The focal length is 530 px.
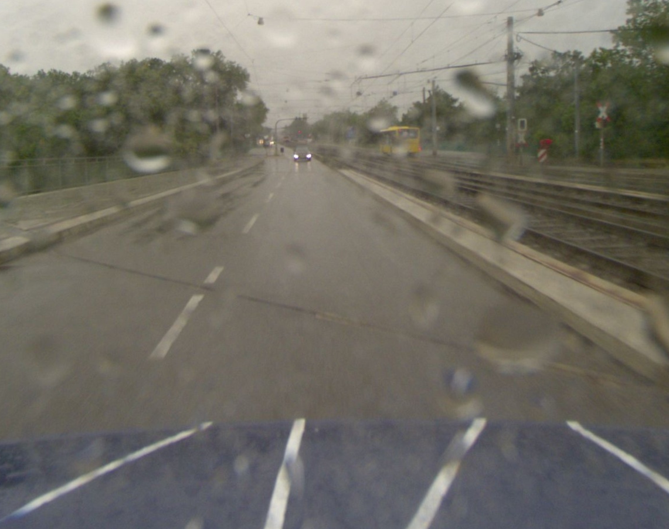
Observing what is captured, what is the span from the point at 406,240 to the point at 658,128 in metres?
38.7

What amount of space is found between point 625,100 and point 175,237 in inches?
1693

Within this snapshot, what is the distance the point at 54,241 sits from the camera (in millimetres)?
9287

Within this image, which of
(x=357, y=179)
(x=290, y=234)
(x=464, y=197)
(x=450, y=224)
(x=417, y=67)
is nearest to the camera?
(x=450, y=224)

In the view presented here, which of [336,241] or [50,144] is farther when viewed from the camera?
[50,144]

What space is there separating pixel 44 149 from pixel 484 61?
38.9 m

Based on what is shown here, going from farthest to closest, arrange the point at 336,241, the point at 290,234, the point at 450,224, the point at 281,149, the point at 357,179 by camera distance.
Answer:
the point at 281,149
the point at 357,179
the point at 290,234
the point at 450,224
the point at 336,241

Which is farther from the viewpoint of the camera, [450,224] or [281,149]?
[281,149]

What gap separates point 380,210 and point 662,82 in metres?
36.3

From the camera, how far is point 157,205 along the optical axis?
15.7 metres

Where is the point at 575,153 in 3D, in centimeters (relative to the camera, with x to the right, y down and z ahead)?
(1954, -910, 4398)

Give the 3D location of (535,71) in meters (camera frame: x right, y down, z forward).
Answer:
(29.54, -28.33, 76.82)

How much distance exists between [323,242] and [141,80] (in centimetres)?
5154

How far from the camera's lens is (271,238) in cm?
981

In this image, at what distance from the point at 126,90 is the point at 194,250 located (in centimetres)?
4806

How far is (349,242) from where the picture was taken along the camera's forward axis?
30.0 ft

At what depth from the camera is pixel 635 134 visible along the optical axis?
40.5 meters

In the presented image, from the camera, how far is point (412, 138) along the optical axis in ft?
183

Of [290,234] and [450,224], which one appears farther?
[290,234]

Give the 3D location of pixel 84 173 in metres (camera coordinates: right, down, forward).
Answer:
(-10.25, -3.65, 20.94)

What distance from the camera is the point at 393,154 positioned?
179ft

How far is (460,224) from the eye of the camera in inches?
385

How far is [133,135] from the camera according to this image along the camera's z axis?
154 ft
